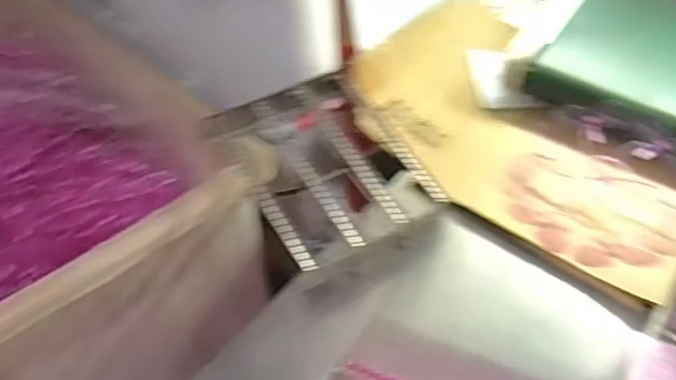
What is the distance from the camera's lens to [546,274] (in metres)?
0.817

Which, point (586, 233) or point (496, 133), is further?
point (496, 133)

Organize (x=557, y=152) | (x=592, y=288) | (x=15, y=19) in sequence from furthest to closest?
(x=15, y=19), (x=557, y=152), (x=592, y=288)

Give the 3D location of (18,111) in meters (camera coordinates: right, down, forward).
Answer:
(-0.541, -0.133, 1.082)

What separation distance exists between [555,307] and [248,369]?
1.408 ft

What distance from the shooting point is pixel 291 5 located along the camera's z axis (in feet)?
3.267

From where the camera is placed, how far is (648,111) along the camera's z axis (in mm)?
912

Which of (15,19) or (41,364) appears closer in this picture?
(41,364)

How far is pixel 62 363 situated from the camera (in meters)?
0.901

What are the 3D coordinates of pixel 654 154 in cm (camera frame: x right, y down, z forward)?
(50.0, -5.6, 88.2)

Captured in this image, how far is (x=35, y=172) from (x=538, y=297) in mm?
819

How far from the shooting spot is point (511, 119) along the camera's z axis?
1.014 metres

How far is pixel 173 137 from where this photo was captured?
1144 millimetres

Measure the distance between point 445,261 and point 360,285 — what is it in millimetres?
137

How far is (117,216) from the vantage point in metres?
0.997

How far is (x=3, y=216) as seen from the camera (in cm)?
97.5

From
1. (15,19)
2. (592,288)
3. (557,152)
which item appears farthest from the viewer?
(15,19)

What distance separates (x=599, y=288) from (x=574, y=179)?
0.178 m

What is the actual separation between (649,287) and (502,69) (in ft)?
1.486

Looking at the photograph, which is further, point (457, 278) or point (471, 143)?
point (471, 143)

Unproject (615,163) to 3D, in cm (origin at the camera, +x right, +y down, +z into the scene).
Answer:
(44.0, -4.2, 89.1)

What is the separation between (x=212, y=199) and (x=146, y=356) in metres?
0.332

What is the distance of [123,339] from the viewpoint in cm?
98.2
